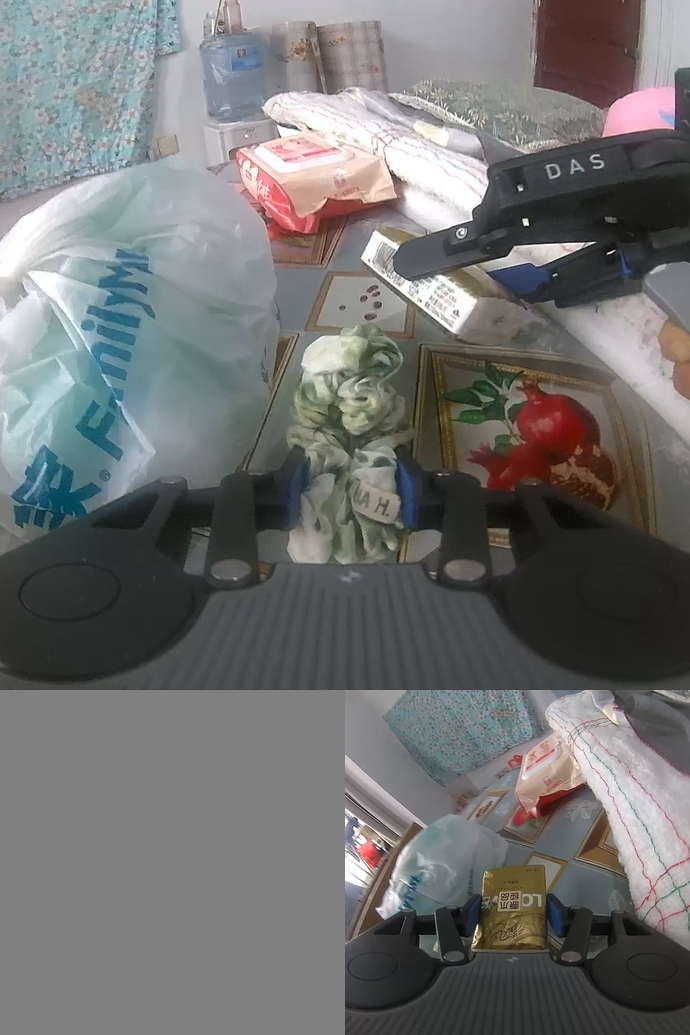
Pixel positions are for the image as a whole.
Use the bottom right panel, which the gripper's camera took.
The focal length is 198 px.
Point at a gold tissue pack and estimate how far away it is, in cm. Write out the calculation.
Location: (514, 910)
Edges: (481, 908), (545, 906)
Apparent size = sqrt((545 - 481)^2 + (908 - 906)^2) = 64 px
Physical size: about 3.9 cm
Distance from the camera = focal length * physical size / apparent size = 198 * 3.9 / 64 = 12.1 cm
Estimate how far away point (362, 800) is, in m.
1.526
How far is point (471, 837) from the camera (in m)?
0.242
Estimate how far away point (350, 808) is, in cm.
150.5
